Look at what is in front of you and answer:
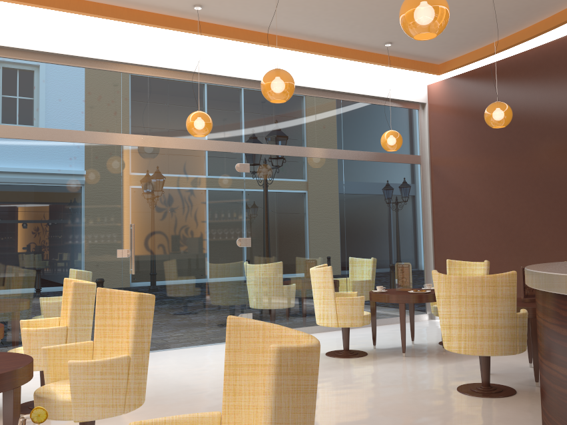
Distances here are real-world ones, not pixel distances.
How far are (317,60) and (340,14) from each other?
141cm

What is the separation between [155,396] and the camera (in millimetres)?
5110

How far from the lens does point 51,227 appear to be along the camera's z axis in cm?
670

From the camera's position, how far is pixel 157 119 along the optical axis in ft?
24.2

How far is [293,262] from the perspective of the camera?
824 cm

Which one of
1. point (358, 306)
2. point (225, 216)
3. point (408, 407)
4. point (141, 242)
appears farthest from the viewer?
point (225, 216)

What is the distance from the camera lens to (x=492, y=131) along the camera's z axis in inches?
332

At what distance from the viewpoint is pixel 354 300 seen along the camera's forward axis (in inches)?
254

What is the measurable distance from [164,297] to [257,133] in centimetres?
252

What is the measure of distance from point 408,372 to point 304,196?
3324 millimetres

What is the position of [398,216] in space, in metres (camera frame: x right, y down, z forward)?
(1.80, 0.07, 9.24)

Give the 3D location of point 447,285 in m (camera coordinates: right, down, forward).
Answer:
(1.35, 0.60, 4.85)

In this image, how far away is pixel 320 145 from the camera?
858cm

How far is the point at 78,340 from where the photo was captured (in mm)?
4756

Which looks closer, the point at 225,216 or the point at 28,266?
the point at 28,266

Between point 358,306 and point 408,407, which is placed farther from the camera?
point 358,306

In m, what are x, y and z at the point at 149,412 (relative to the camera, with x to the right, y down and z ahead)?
(-1.03, 1.54, 4.61)

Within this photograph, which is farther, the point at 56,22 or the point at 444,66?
the point at 444,66

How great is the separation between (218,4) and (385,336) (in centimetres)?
472

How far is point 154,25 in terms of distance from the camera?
6.89m

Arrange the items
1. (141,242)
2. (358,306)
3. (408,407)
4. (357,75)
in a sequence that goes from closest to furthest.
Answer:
1. (408,407)
2. (358,306)
3. (141,242)
4. (357,75)

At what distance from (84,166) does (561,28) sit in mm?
6086

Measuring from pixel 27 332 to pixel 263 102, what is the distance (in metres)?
4.66
